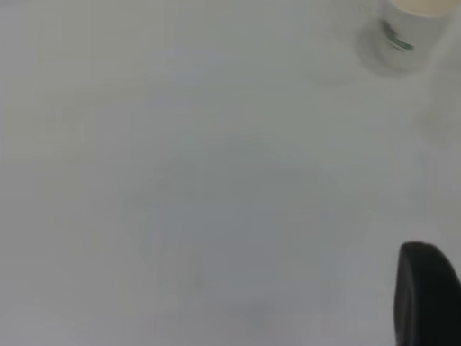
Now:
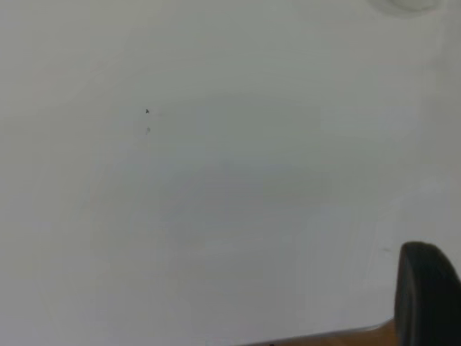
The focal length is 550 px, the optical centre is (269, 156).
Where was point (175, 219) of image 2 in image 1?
[192, 268]
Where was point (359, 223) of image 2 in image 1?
[356, 270]
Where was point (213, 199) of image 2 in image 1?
[226, 249]
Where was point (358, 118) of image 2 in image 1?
[354, 173]
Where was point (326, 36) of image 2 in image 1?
[324, 95]
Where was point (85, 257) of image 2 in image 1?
[115, 304]
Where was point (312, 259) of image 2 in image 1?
[315, 304]
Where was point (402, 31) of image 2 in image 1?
[392, 90]
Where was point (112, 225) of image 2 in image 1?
[138, 275]
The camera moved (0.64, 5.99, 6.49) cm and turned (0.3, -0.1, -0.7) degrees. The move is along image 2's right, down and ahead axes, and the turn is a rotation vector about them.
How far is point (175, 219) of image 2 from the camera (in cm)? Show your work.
Same point in image 1: (192, 268)
Lens distortion: small
Corrected for the turn = (192, 268) rotated by (-0.3, 0.1, 0.7) degrees = (192, 270)
Shift in y = 270 - 219 = 51 px
Pixels from centre = 270 - 156 = 114 px
Depth = (focal length × move down - pixels from centre × move ahead) / shift = (550 × 5.99 - 114 × 6.49) / 51 = (3294.5 - 739.86) / 51 = 2554.64 / 51 = 50.1 cm
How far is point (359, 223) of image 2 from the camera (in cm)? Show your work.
Same point in image 1: (356, 270)
Lens distortion: small
Corrected for the turn = (356, 270) rotated by (-0.3, 0.1, 0.7) degrees = (356, 274)
Shift in y = 274 - 223 = 51 px
Pixels from centre = 274 - 156 = 118 px
Depth = (focal length × move down - pixels from centre × move ahead) / shift = (550 × 5.99 - 118 × 6.49) / 51 = (3294.5 - 765.82) / 51 = 2528.68 / 51 = 49.6 cm
